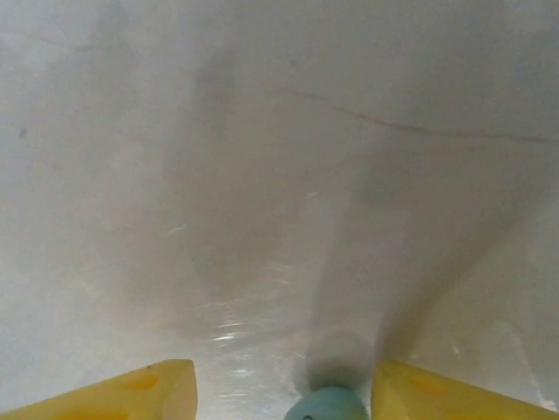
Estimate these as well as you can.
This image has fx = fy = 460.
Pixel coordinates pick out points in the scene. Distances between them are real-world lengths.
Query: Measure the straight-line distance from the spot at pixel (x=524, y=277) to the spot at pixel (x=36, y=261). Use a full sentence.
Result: From the spot at pixel (x=524, y=277) to the spot at pixel (x=36, y=261) it is 91 millimeters.
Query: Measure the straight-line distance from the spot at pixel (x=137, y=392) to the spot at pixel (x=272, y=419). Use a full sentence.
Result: From the spot at pixel (x=137, y=392) to the spot at pixel (x=272, y=419) it is 49 millimeters.
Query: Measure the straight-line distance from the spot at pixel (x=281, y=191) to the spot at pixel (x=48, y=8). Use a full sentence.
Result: From the spot at pixel (x=281, y=191) to the spot at pixel (x=48, y=8) it is 41 millimeters.
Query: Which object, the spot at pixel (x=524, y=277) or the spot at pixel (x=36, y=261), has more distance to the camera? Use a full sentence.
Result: In terms of distance to the camera, between the spot at pixel (x=524, y=277) and the spot at pixel (x=36, y=261) the larger belongs to the spot at pixel (x=36, y=261).
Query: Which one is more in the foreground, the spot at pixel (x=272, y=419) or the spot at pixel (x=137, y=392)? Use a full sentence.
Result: In the depth comparison of the spot at pixel (x=272, y=419) and the spot at pixel (x=137, y=392), the closer one is the spot at pixel (x=137, y=392).
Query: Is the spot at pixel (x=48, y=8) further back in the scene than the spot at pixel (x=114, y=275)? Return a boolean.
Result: false
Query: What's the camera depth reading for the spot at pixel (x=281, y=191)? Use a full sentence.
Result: The distance from the camera to the spot at pixel (x=281, y=191) is 72 millimeters.
